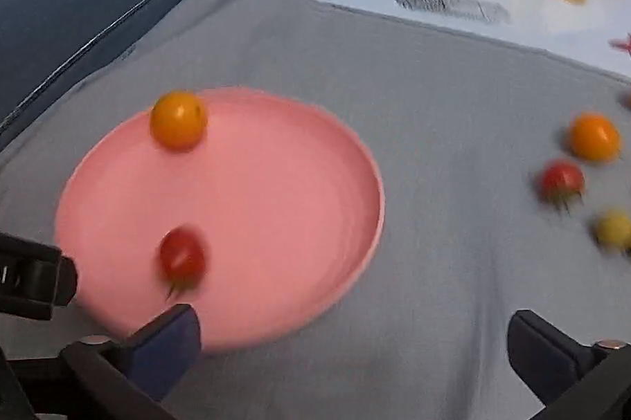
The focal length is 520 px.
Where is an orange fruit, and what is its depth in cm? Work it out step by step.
Location: (176, 123)
Endpoints: (173, 149), (183, 91)
Span in pixels = √((183 - 173)² + (149 - 91)²) = 59 px
True span ≈ 4.0 cm
Depth = focal length × true span / span in pixels = 520 × 4.0 / 59 = 35.3 cm
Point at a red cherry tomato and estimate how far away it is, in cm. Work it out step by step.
Location: (180, 251)
Endpoints: (171, 231), (194, 288)
Span in pixels = √((194 - 171)² + (288 - 231)²) = 61 px
True span ≈ 3.3 cm
Depth = focal length × true span / span in pixels = 520 × 3.3 / 61 = 28.1 cm
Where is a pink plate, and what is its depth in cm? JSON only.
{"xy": [280, 188], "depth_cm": 32.6}
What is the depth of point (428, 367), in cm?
25.5
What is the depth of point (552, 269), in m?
0.30
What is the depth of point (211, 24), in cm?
45.8
